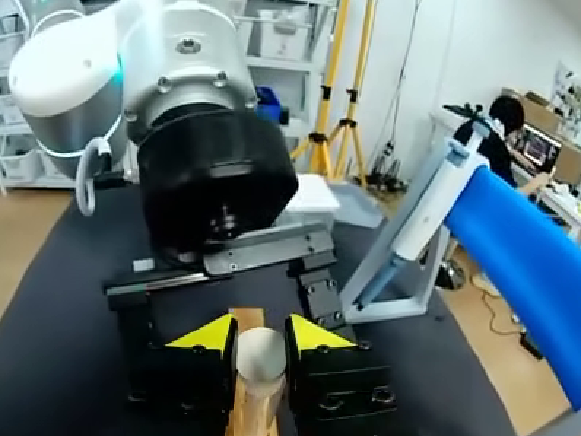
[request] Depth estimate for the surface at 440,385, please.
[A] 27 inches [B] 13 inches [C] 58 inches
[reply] B
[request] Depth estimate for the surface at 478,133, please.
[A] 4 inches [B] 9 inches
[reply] B
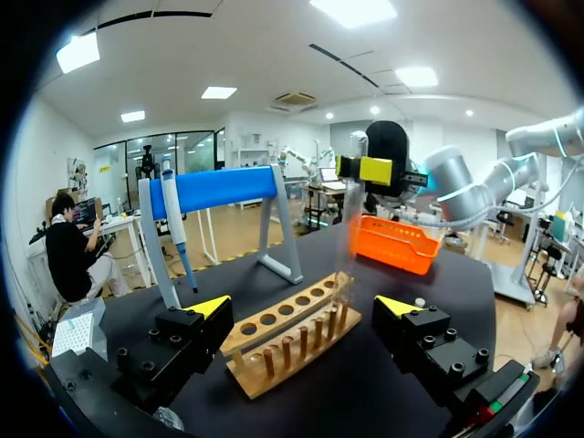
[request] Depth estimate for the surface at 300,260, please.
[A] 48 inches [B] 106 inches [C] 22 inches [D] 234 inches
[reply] C
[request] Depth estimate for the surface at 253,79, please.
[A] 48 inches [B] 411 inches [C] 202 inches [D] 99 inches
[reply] D
